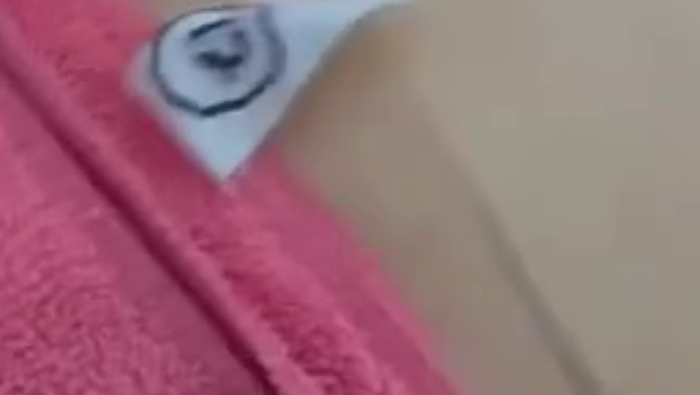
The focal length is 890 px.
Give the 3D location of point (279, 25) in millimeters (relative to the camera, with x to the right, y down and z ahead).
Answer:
(-11, -24, 132)

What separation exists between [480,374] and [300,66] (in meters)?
0.051

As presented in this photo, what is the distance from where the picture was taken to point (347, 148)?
13.4 centimetres

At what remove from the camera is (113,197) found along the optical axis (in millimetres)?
128

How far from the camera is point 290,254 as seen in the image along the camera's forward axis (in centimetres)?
12.9

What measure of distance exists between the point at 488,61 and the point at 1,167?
0.239 feet

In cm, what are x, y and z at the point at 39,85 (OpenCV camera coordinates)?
(-4.6, -1.7, 12.9)

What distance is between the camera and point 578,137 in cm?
13.6

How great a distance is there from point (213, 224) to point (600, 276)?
0.055m

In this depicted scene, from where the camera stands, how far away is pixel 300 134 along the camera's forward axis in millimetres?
133

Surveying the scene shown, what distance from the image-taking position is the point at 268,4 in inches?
5.22

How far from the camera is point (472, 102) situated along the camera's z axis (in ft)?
0.447

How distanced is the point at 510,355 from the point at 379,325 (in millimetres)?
19

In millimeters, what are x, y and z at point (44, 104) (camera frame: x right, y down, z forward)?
(-45, -14, 129)

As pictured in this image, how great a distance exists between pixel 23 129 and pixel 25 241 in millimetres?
17

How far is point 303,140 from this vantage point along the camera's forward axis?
5.24 inches

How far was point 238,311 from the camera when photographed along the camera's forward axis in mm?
125
